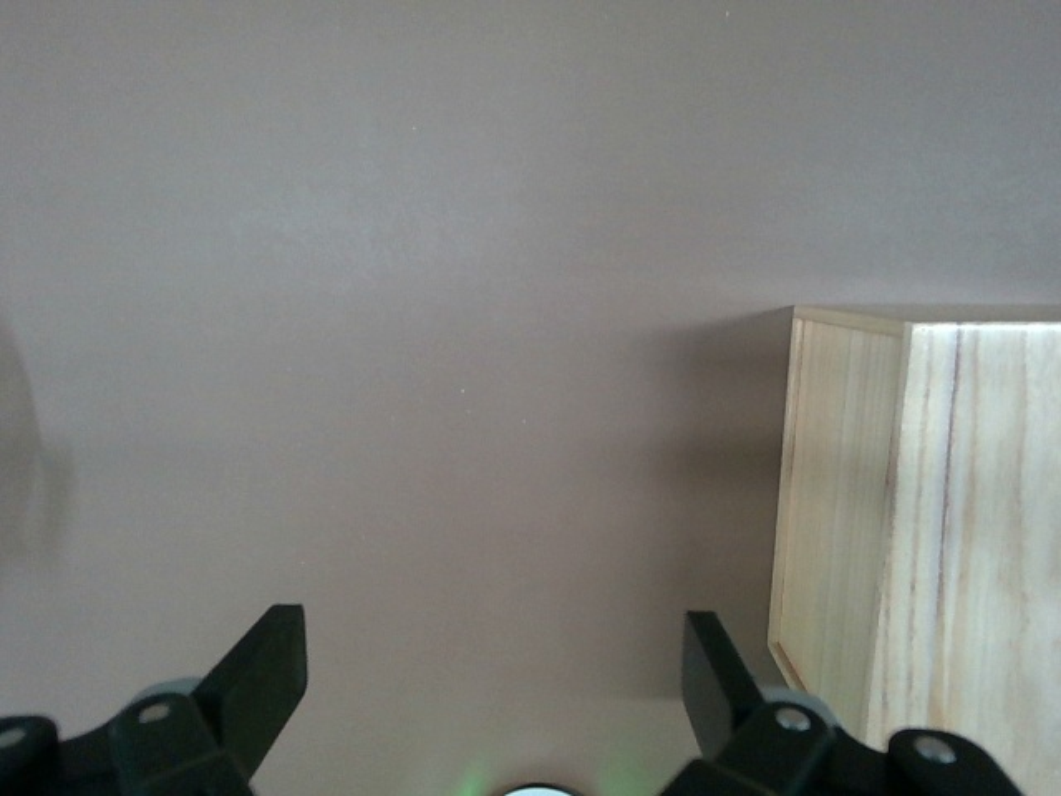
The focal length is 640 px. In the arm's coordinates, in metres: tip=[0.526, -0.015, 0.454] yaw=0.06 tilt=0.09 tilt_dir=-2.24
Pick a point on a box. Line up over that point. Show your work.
Box: pixel (927, 566)
Spot straight below the gripper: (554, 395)
Gap right in the picture ≈ 0.244 m
Gap up in the picture ≈ -0.084 m
Picture right, in the arm's axes = (cos(yaw), sin(yaw)) = (cos(0.06), sin(0.06)) = (0.998, 0.060)
Picture up, in the arm's axes = (-sin(yaw), cos(yaw)) = (-0.060, 0.998)
Move = gap right · picture right + gap up · picture up = 0.244 · (0.998, 0.060) + (-0.084) · (-0.060, 0.998) = (0.249, -0.069) m
New position = tip + move = (0.526, -0.015) + (0.249, -0.069) = (0.775, -0.084) m
Length of the move = √(0.249² + (-0.069)²) = 0.258 m
Lined up to begin with (within 0.02 m)? 0.258 ≥ 0.02, so no
